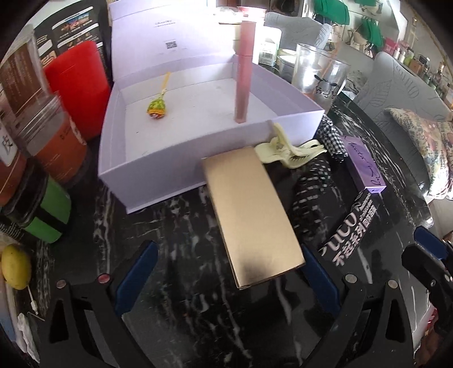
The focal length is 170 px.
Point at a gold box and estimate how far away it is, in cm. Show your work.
Location: (252, 215)
Edge pixels: (218, 225), (282, 205)
Apparent span = √((282 - 218)² + (225 - 205)²) = 67 px
Real span ≈ 4.4 cm
Distance from the camera = focal length · real span / apparent span = 170 · 4.4 / 67 = 11.2 cm
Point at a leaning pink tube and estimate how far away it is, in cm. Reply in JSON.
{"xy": [244, 74], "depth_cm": 15.4}
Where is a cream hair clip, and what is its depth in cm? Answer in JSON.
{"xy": [286, 150], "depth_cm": 14.6}
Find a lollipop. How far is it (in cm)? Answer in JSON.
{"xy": [156, 107], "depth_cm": 19.9}
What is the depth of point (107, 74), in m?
0.215
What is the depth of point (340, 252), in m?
0.113
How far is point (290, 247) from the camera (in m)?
0.096
